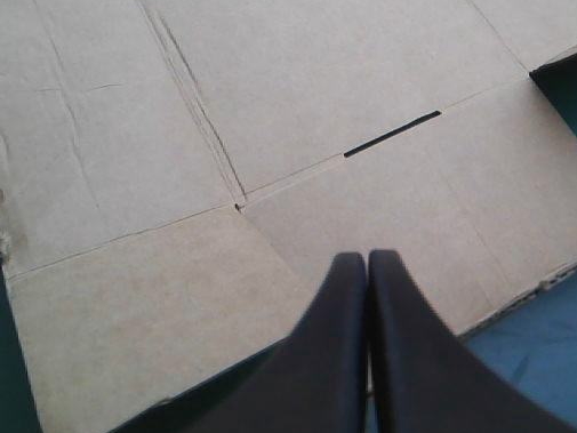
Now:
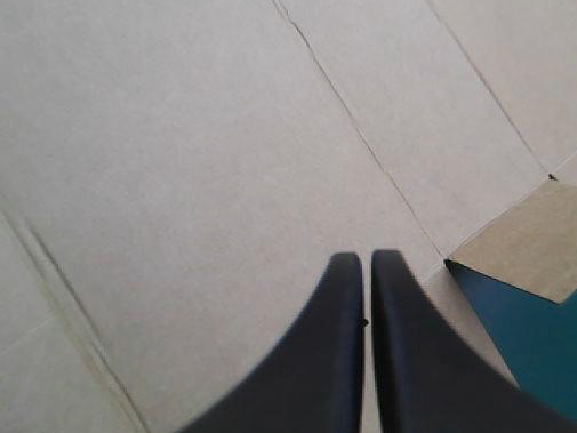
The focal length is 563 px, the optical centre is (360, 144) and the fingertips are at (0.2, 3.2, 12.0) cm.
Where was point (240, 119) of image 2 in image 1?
out of view
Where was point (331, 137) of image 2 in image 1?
out of view
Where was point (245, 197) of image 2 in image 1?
[330, 10]
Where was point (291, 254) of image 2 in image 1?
[371, 56]
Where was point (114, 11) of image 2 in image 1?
out of view
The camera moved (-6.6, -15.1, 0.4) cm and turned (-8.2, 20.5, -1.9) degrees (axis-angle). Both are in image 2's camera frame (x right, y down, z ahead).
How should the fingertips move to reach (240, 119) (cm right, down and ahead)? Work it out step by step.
Match in image 1: out of view, so can't triangulate
Depth by eye: about 29.5 cm
Right of the camera = (x - centre x) * depth / focal length = (240 - 360) * 29.5 / 563 = -6.3 cm
Down from the camera = (y - centre y) * depth / focal length = (119 - 144) * 29.5 / 563 = -1.3 cm
Offset = (right, down, depth) - fingertips = (-6.3, -1.3, 29.5) - (0.2, 3.2, 12.0) = (-6.5, -4.5, 17.5) cm
Between the fingers? no
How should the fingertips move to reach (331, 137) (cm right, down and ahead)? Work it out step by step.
Match in image 1: out of view, so can't triangulate
Depth by eye: about 31.3 cm
Right of the camera = (x - centre x) * depth / focal length = (331 - 360) * 31.3 / 563 = -1.6 cm
Down from the camera = (y - centre y) * depth / focal length = (137 - 144) * 31.3 / 563 = -0.4 cm
Offset = (right, down, depth) - fingertips = (-1.6, -0.4, 31.3) - (0.2, 3.2, 12.0) = (-1.8, -3.6, 19.3) cm
Between the fingers? no
